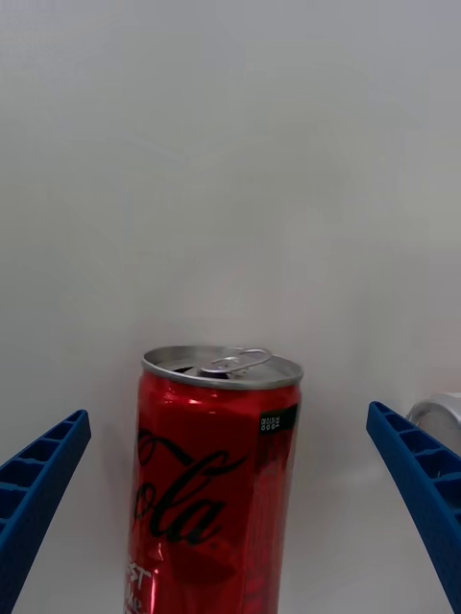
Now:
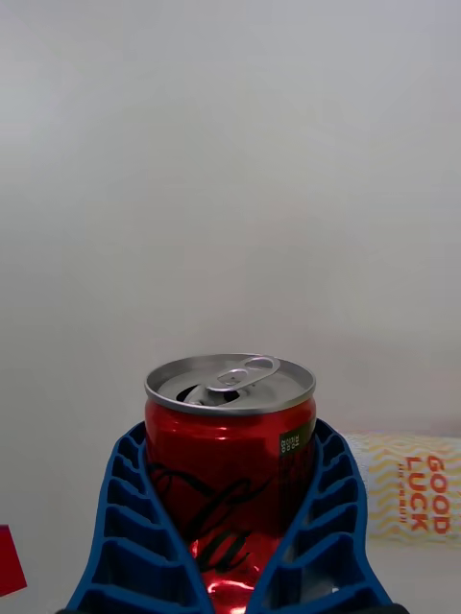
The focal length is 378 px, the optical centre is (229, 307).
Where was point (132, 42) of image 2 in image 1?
out of view
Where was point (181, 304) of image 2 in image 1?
[255, 178]
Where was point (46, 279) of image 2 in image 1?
[38, 121]
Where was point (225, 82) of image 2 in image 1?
out of view
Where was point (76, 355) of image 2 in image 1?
[87, 247]
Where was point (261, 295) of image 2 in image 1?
[380, 173]
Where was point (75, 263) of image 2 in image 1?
[85, 96]
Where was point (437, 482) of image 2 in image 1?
out of view
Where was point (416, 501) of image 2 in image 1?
out of view
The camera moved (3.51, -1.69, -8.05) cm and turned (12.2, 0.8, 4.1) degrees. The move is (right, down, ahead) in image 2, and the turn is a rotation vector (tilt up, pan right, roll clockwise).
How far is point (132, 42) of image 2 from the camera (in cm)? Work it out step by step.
Match in image 1: out of view, so can't triangulate
Depth by eye ≈ 26.0 cm
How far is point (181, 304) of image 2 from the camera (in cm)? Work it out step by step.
Match in image 1: (255, 178)
Lens distortion: small
Corrected for the turn = (255, 178) rotated by (-12.2, -0.8, -4.1) degrees = (243, 262)
Shift in x = 243 − 181 = 62 px
Pixels from centre = 243 − 229 = 14 px
Depth = (focal length × move right − pixels from centre × move ahead) ÷ shift = (378 × 3.51 − 14 × (-8.05)) ÷ 62 = (1326.78 − (-112.7)) ÷ 62 = 1439.48 ÷ 62 = 23.2 cm
